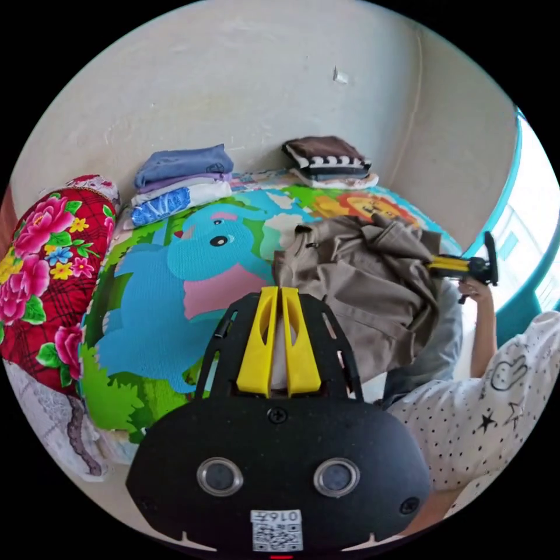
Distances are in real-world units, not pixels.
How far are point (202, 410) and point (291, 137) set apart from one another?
128.6cm

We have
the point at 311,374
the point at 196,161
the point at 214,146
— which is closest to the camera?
the point at 311,374

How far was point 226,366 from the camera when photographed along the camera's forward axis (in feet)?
0.217

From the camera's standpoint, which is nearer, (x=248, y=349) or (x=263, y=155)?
(x=248, y=349)

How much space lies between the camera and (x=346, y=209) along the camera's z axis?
64.2 centimetres

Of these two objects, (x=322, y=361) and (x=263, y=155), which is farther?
(x=263, y=155)

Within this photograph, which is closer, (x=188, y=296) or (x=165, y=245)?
(x=188, y=296)

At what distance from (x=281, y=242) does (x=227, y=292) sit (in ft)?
0.707

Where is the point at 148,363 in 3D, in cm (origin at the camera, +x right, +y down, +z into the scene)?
(-26.0, 15.1, 23.1)

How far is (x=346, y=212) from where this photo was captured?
2.041 feet

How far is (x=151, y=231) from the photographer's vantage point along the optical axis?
1.592 ft

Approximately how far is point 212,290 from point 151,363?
0.670ft

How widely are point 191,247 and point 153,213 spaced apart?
287 mm

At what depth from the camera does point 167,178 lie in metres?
0.479

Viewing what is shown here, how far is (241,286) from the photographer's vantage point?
0.362 meters

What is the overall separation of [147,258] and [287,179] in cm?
84.0

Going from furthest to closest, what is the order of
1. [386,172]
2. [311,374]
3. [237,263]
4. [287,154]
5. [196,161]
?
[386,172], [287,154], [196,161], [237,263], [311,374]

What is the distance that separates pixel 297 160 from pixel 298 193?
19.4 centimetres

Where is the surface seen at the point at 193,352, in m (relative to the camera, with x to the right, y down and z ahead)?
(-0.165, 0.125, 0.264)

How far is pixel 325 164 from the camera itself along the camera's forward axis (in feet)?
2.252

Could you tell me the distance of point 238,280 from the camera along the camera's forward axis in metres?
0.372

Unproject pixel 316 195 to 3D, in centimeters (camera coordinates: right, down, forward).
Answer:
(16.4, -43.9, 72.5)

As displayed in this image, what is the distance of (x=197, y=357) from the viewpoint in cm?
25.9
